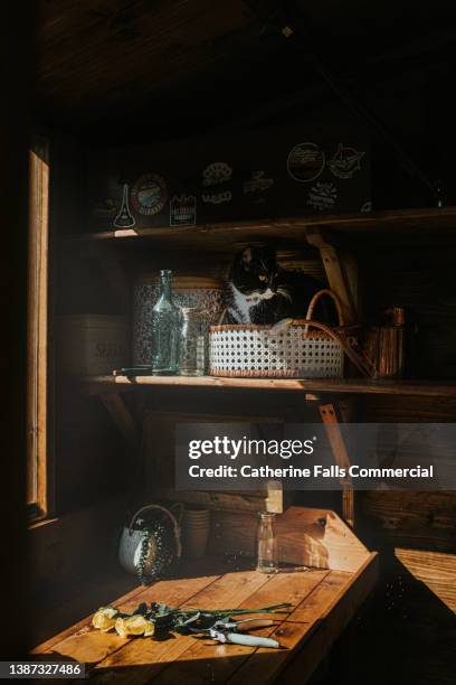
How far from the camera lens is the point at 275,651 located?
1.53 metres

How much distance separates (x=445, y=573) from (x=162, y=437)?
96cm

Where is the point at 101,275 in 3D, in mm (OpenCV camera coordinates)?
(-417, -219, 2285)

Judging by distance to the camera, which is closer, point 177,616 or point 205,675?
point 205,675

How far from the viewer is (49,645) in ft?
5.26

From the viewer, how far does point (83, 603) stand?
1.90 metres

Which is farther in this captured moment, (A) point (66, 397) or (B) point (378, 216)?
(A) point (66, 397)

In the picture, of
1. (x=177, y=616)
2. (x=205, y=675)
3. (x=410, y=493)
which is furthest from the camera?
(x=410, y=493)

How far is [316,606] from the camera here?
1780 millimetres

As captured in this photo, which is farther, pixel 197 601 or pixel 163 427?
pixel 163 427

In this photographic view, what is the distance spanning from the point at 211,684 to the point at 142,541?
68cm

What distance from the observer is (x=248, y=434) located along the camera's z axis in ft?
7.04

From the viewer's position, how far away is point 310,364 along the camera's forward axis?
1.82 meters

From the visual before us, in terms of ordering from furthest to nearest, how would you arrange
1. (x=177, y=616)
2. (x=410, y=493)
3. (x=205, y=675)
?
(x=410, y=493) > (x=177, y=616) > (x=205, y=675)

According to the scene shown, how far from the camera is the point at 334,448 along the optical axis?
1989 millimetres

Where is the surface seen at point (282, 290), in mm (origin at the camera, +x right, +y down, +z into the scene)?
(149, -143, 1916)

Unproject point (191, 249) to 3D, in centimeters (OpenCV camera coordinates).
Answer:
(-11, -30, 220)

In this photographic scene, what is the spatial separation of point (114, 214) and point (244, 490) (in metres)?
0.95

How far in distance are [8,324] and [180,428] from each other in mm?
1819

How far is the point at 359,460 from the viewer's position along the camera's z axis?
2074 millimetres

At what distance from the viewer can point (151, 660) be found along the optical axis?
1515mm

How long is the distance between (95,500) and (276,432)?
0.67 metres

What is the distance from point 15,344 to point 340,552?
5.80ft
